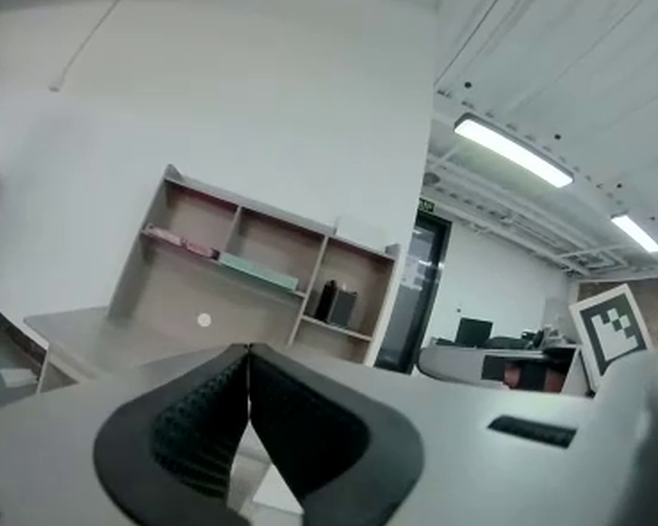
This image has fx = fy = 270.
In the actual world, the spot at pixel (115, 320) is how far from the spot at pixel (430, 164) in inches? Roughly is fine. Number only.

123

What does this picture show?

It shows a tilted view of an office-like room, with a black gripper in front and a shelving unit against a pale wall.

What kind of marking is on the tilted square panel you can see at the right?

It has a blocky black-and-white pattern, like a fiducial marker.

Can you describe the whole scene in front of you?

My black gripper jaws are in the foreground, with their tips together, and a shelving unit with a few items on it stands against a pale wall behind them. To the right, the room opens up past a dark-framed door to a desk with a monitor. Bright strip lights hang from the white ceiling, and the whole view is tilted.

Is the spot at pixel (115, 320) farther from the camera than the spot at pixel (471, 88), or is it the other way around?

spot at pixel (471, 88)

